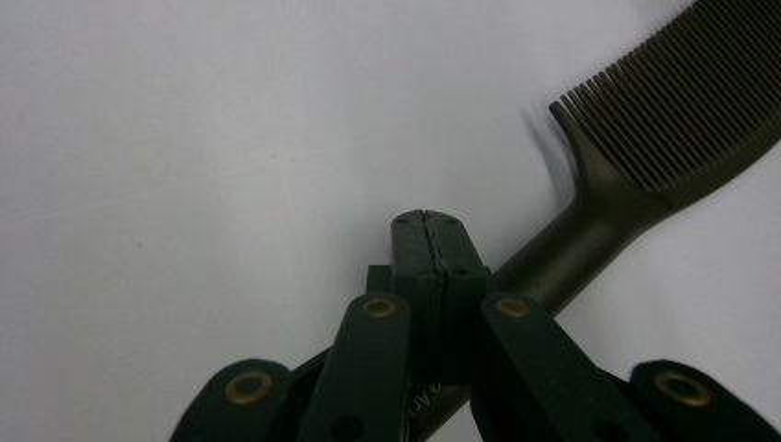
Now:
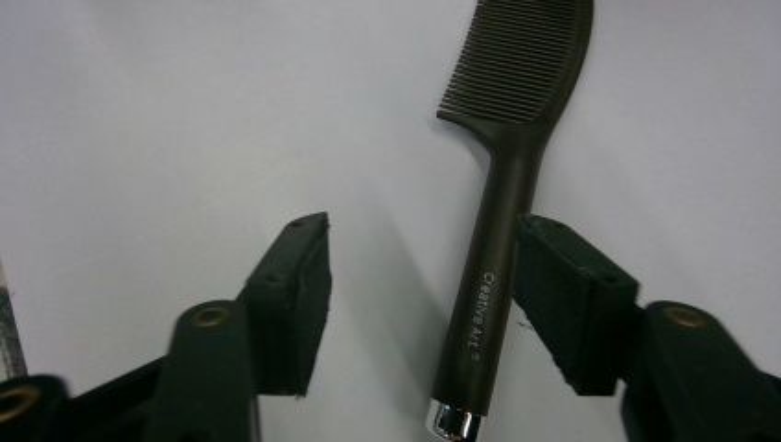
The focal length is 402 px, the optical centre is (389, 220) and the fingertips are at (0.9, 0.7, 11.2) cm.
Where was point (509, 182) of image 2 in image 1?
[575, 240]
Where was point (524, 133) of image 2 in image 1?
[629, 198]
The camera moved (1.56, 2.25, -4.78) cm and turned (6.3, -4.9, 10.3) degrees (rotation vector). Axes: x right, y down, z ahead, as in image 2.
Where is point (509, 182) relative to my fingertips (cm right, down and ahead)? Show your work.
Same point in image 1: (575, 240)
Lens distortion: small
With the camera's turn undone = (575, 240) rotated by (-6.3, 4.9, -10.3) degrees = (625, 248)
Parallax in x = 625 − 509 = 116 px
Pixels from centre = 625 − 389 = 236 px
Depth = (focal length × move right − pixels from centre × move ahead) ÷ parallax = (402 × 1.56 − 236 × (-4.78)) ÷ 116 = (627.12 − (-1128.08)) ÷ 116 = 1755.2 ÷ 116 = 15.1 cm
Right of the camera = (x − centre x) × depth ÷ focal length = (509 − 389) × 15.1 ÷ 402 = 4.5 cm
Down from the camera = (y − centre y) × depth ÷ focal length = (182 − 220) × 15.1 ÷ 402 = -1.4 cm
From the fingertips = (right, down, depth) − fingertips = (4.5, -1.4, 15.1) − (0.9, 0.7, 11.2) = (3.6, -2.1, 3.9) cm
Between the fingers? no
